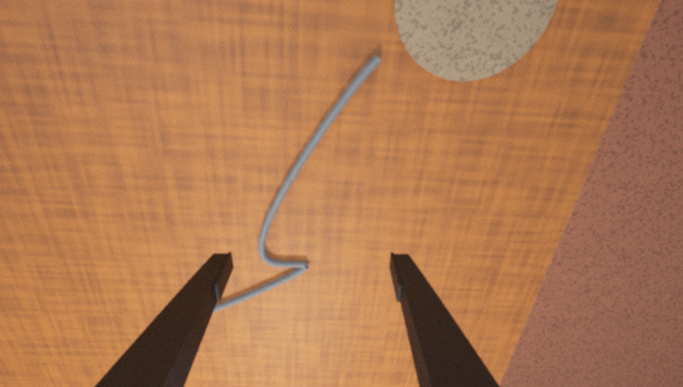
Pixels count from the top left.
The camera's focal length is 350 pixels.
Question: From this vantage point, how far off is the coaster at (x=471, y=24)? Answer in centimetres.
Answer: Around 21.3 cm.

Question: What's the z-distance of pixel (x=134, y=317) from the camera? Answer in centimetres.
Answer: Around 30.3 cm.

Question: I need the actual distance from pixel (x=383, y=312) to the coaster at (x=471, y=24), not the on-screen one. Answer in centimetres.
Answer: Around 23.1 cm.

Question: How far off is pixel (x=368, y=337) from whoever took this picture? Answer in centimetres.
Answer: Around 32.7 cm.

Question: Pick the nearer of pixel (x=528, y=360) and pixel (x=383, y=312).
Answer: Pixel (x=383, y=312).

